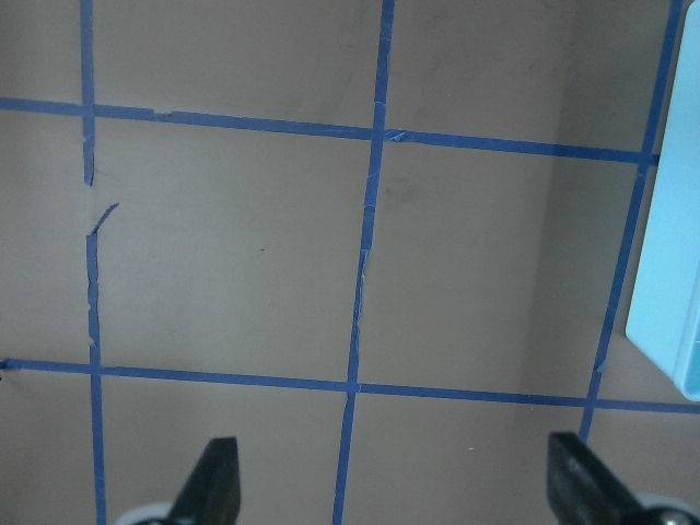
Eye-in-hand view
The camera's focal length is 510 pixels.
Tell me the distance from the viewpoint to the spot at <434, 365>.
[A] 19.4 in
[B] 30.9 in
A
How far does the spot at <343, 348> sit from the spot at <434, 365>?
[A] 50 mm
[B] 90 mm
B
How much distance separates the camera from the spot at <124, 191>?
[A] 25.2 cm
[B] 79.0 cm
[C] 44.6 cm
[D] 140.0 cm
C
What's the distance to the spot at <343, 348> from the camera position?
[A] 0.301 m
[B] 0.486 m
B
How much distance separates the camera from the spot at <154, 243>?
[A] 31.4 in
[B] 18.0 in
B
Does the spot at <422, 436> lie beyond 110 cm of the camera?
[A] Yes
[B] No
B
